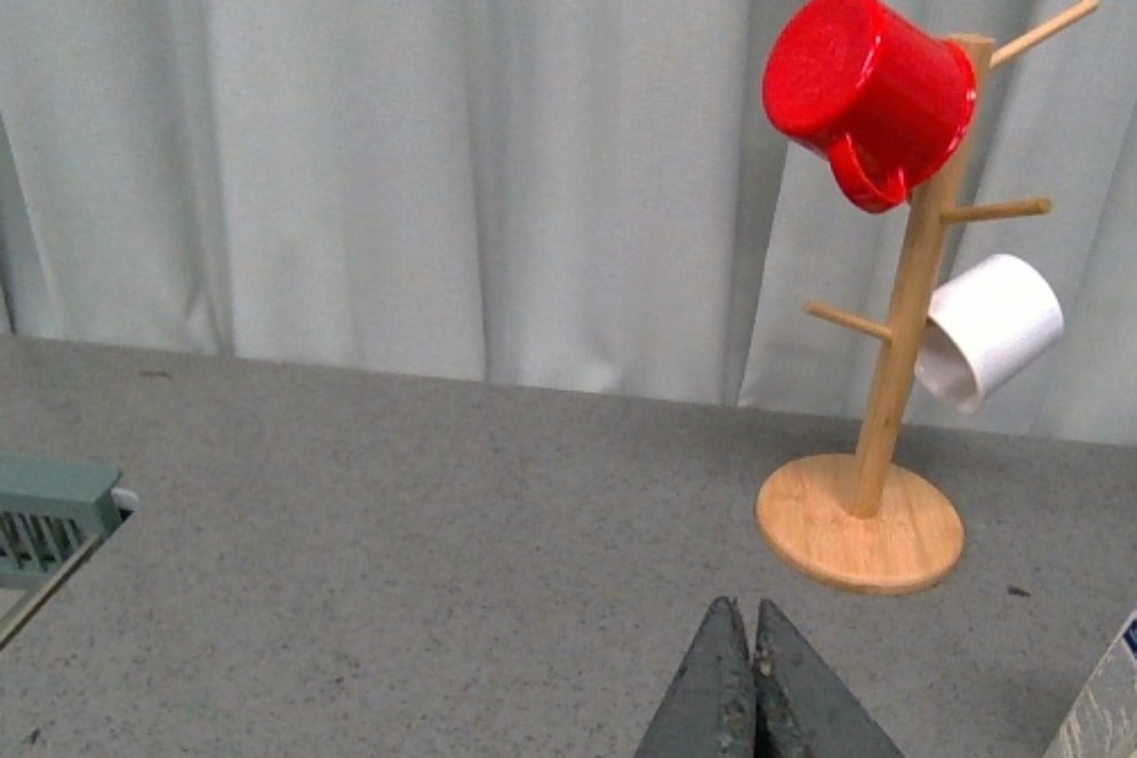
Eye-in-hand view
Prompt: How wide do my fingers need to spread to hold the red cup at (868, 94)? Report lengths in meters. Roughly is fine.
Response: 0.09 m

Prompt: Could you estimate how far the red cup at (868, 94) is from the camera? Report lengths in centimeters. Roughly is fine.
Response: That's 37 cm.

